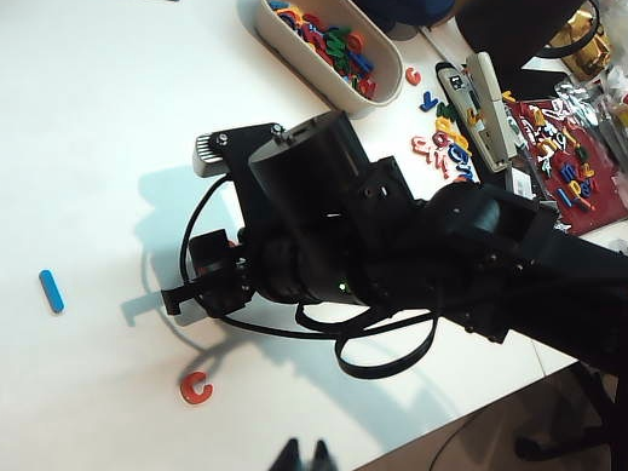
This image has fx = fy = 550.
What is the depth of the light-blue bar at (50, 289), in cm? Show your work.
Actual size ≈ 3.2 cm
Endpoints: (42, 270), (60, 311)
Size in the image = √((60 − 42)² + (311 − 270)²) = 45 px
Depth = focal length × actual size / size in the image = 550 × 3.2 / 45 = 39.1 cm
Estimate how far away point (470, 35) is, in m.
0.85
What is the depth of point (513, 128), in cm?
81.5
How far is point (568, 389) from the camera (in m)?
1.96
